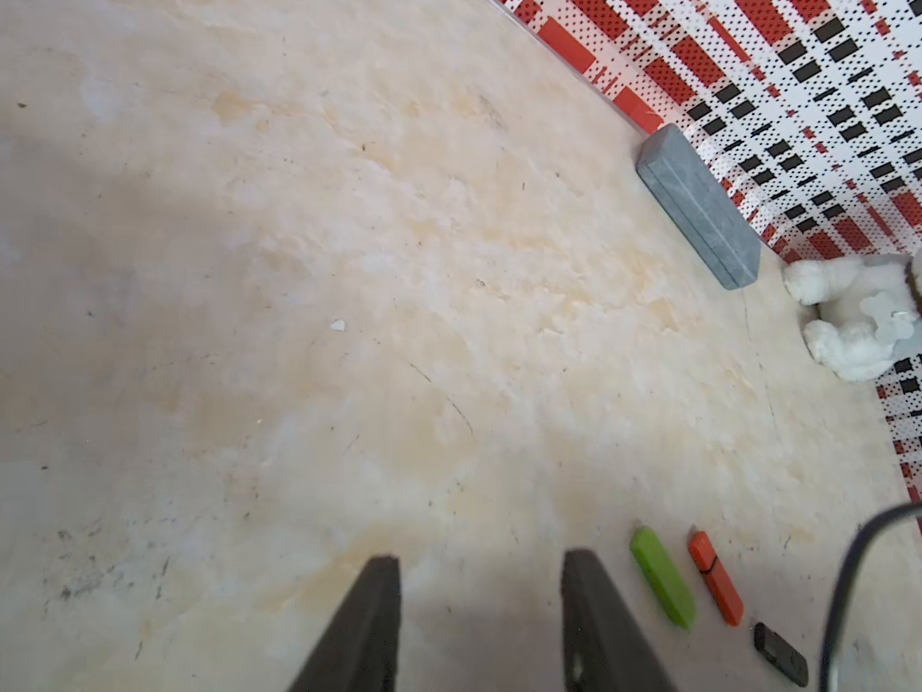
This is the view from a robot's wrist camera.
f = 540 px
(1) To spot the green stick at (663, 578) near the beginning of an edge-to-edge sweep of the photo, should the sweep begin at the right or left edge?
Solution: right
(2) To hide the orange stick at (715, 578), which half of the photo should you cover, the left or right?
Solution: right
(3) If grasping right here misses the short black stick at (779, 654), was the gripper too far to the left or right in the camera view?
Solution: left
